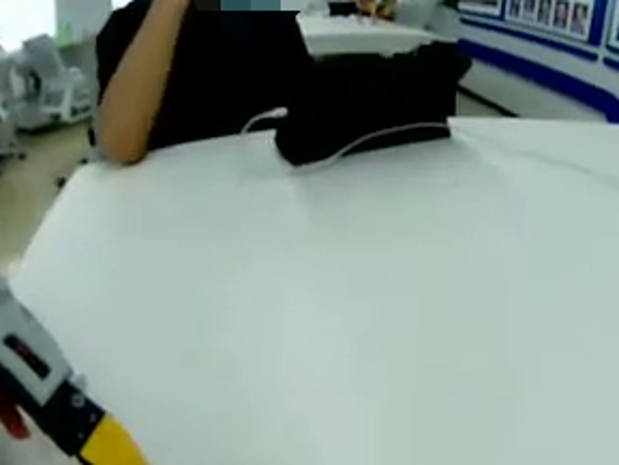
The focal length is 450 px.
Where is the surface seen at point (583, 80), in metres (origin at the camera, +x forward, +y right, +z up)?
(2.440, 1.716, 1.074)

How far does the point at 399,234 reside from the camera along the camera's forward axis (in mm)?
369

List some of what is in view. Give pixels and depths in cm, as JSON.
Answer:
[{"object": "person", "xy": [198, 61], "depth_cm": 60.2}]

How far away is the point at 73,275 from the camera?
349 millimetres

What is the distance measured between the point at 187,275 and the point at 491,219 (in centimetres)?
26.6

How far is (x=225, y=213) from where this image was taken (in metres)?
0.421

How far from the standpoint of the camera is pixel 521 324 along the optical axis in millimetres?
265

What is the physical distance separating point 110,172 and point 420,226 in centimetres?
40.4

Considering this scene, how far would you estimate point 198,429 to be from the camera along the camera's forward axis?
0.215 meters

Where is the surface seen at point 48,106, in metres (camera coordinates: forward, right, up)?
(2.277, -1.566, 0.786)

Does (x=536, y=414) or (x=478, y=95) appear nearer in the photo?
(x=536, y=414)

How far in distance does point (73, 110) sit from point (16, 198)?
0.853 metres

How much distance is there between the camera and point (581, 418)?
196mm

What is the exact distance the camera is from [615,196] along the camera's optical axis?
436 mm

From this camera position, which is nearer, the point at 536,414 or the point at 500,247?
the point at 536,414

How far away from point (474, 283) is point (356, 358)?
113 millimetres

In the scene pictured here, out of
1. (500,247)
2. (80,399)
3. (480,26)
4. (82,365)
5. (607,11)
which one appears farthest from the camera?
(480,26)

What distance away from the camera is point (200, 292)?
0.316 m
